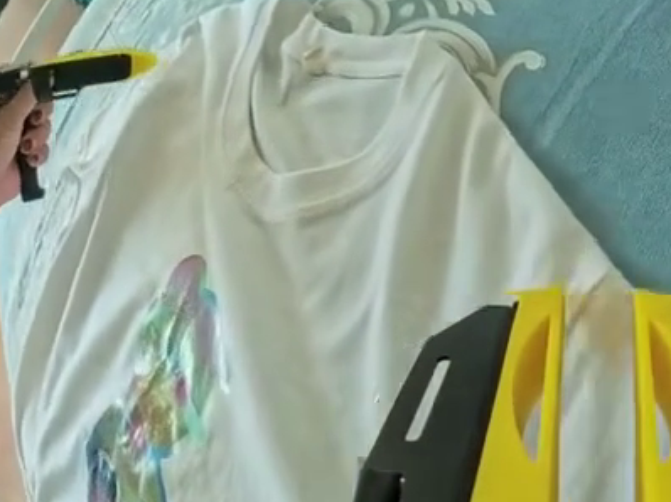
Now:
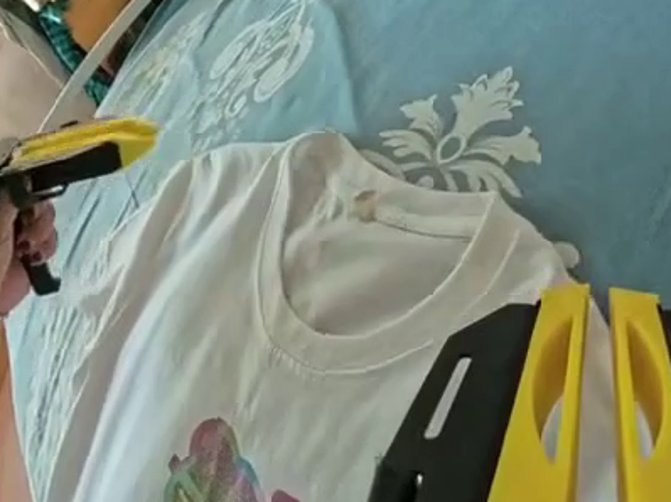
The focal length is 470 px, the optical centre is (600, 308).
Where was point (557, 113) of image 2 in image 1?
out of view
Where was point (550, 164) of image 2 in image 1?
out of view
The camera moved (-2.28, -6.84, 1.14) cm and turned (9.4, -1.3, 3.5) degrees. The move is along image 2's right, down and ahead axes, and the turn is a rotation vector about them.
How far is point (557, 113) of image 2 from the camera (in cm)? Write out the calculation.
In image 1: out of view, so can't triangulate
Depth ≈ 29.8 cm
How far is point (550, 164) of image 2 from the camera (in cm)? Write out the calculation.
In image 1: out of view, so can't triangulate
Depth ≈ 28.5 cm
